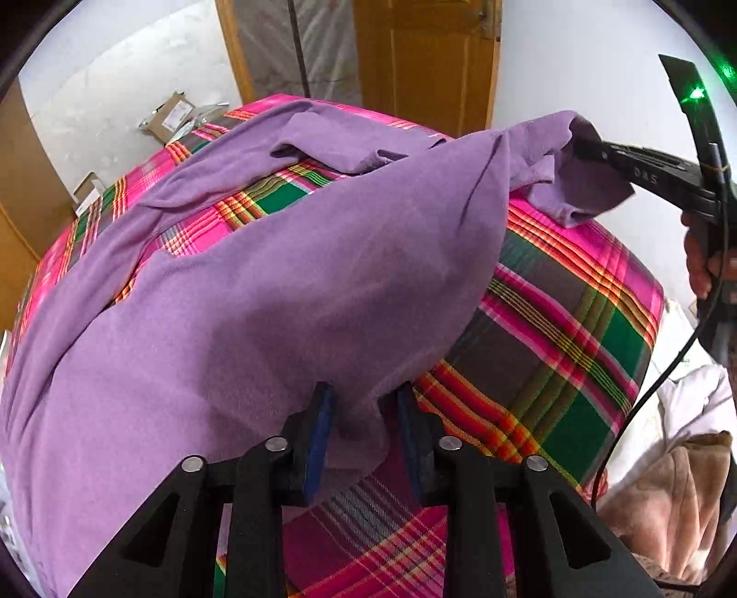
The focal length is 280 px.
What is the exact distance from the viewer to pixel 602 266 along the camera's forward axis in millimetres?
149

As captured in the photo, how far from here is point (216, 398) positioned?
11.6cm

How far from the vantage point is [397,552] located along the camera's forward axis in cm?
8.6

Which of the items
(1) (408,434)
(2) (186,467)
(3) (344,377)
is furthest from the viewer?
(3) (344,377)

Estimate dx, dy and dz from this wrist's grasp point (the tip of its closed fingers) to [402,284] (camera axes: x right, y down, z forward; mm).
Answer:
(17, -49, 0)

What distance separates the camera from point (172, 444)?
4.11 inches

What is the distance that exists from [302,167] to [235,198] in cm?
6.8

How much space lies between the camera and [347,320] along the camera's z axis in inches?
5.04

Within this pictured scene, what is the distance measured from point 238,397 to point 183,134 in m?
1.208

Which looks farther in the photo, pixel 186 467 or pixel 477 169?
pixel 477 169

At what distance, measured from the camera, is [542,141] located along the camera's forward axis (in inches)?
5.83

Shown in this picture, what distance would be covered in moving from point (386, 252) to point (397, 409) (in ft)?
0.250

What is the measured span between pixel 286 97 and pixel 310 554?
2.193 ft

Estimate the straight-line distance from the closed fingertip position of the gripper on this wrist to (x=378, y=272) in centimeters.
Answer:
5.6

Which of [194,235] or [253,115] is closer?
[194,235]

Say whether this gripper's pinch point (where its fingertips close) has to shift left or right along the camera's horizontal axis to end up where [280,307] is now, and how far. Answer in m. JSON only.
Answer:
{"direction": "left", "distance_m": 0.043}

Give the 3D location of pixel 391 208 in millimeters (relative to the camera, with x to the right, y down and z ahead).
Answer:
(14, -61, 153)

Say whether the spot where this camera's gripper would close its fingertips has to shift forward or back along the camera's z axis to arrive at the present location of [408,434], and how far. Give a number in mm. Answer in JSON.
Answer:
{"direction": "back", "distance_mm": 44}

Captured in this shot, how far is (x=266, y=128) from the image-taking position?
265mm

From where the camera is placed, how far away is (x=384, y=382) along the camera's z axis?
0.377 ft

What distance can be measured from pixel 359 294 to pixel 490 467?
0.093m

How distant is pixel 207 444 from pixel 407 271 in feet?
0.407

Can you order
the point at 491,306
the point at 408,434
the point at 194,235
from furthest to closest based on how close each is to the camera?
1. the point at 194,235
2. the point at 491,306
3. the point at 408,434

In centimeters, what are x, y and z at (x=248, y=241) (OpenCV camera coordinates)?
(-7.5, -4.8, 16.6)

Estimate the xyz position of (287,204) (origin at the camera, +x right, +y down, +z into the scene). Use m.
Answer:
(-0.062, -0.087, 0.204)

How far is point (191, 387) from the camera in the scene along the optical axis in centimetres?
11.8

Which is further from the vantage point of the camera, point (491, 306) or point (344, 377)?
point (491, 306)
